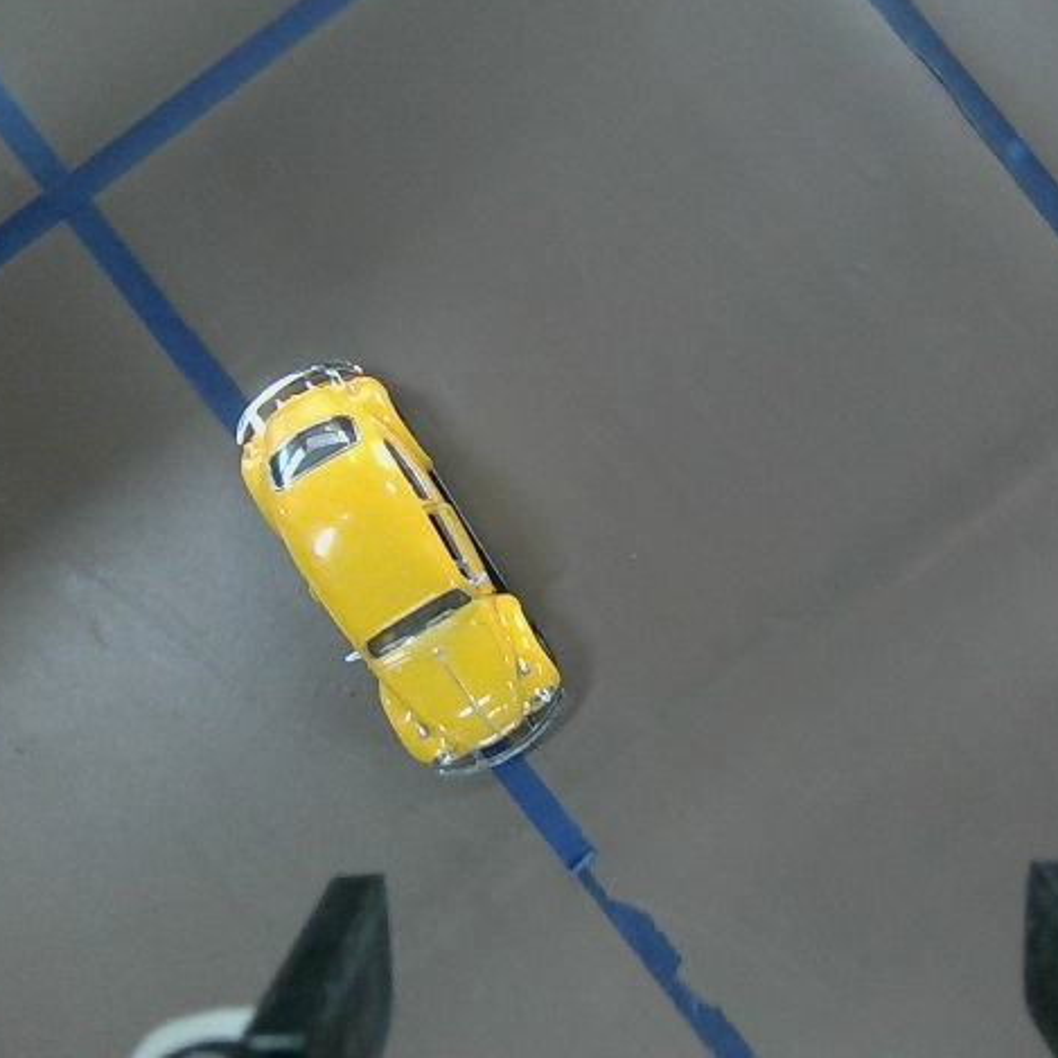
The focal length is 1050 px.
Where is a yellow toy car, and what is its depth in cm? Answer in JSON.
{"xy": [339, 477], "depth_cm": 27.8}
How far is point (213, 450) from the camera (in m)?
0.319
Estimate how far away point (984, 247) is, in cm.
32.8
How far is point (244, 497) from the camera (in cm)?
31.9
